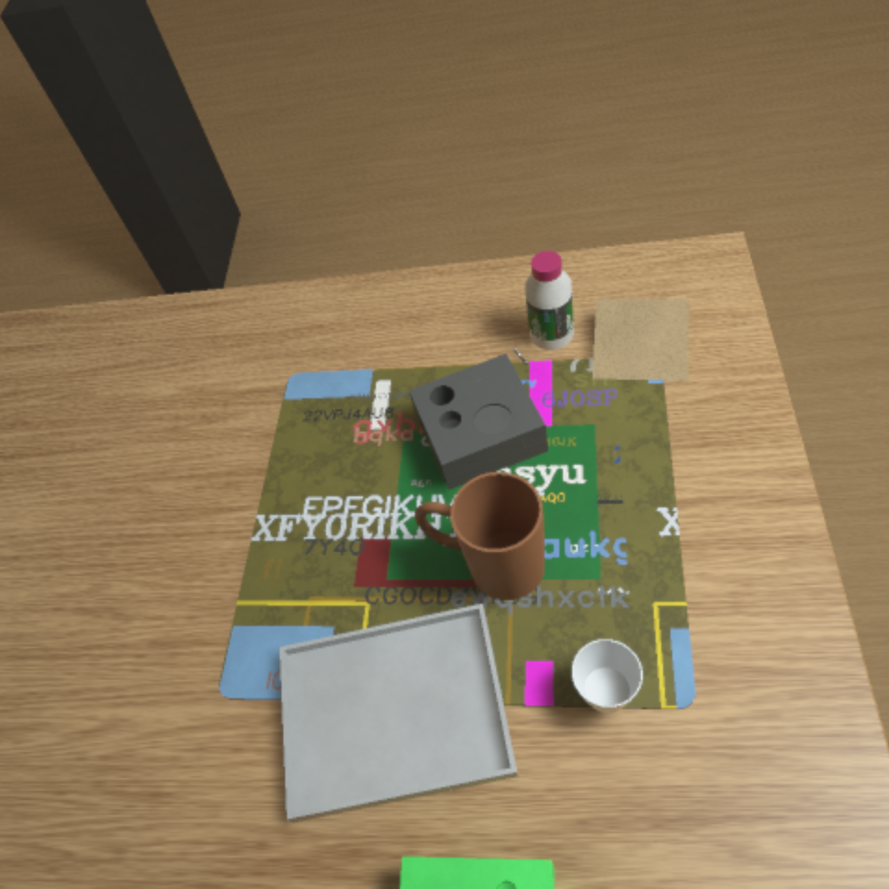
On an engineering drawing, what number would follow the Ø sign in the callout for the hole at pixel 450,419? 2 centimetres
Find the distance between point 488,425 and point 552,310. 14 centimetres
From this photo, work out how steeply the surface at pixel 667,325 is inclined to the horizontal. 13°
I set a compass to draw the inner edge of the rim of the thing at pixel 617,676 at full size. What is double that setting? 5 centimetres
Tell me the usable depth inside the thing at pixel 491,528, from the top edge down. 9 centimetres
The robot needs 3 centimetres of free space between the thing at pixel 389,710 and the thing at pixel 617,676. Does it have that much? yes
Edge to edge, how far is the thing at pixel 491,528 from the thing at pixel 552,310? 22 centimetres
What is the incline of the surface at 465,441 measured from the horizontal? 1°
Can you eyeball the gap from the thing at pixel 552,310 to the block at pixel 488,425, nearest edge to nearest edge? 5 centimetres
